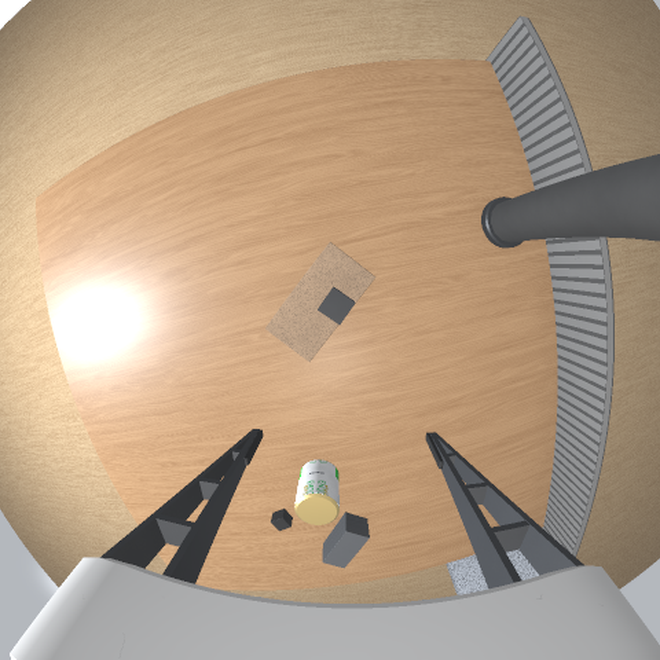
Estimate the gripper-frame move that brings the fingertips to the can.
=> 4.5 centimeters to the left, 24.6 centimeters down and 25.1 centimeters forward.
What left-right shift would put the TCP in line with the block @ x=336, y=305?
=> 1.4 centimeters to the left.
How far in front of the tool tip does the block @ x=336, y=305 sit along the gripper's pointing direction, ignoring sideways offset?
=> 29.1 centimeters.
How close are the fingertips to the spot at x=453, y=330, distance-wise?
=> 40.4 centimeters.
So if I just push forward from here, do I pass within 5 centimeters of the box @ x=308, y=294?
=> No.
